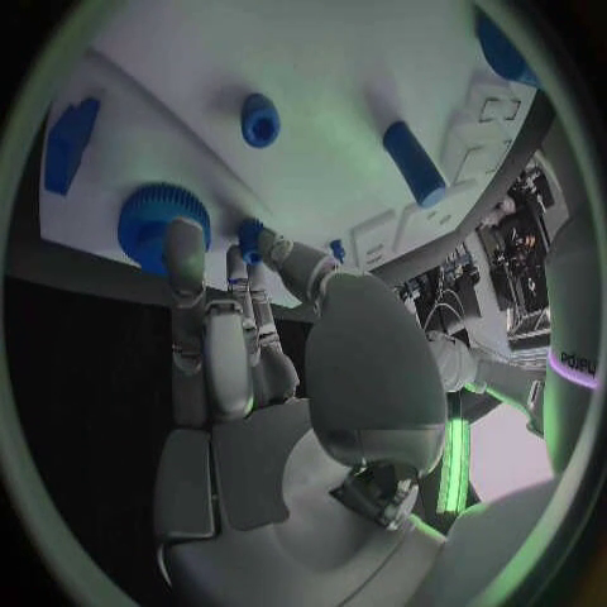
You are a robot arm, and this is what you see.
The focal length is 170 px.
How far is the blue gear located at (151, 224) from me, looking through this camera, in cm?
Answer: Roughly 6.7 cm
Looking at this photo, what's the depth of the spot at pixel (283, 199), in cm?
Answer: Roughly 10.2 cm
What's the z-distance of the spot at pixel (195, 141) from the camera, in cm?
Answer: Roughly 5.1 cm
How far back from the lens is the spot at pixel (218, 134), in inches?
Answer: Roughly 2.0 in
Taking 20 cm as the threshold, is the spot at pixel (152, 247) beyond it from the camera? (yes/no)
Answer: No
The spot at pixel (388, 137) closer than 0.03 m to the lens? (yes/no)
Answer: No
